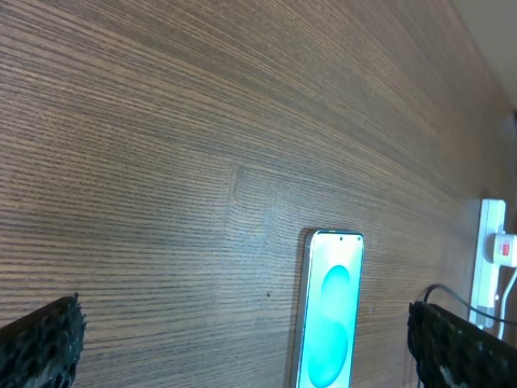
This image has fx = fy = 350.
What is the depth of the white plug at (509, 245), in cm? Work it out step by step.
Actual size ≈ 4.7 cm
Opposite edges: (508, 265), (511, 234)
Apparent size = √((511 - 508)² + (265 - 234)²) = 31 px
Distance from the camera = focal length · actual size / apparent size = 350 · 4.7 / 31 = 53.1 cm
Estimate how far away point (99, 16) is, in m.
0.15
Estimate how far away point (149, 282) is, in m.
0.17
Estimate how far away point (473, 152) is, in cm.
52.7
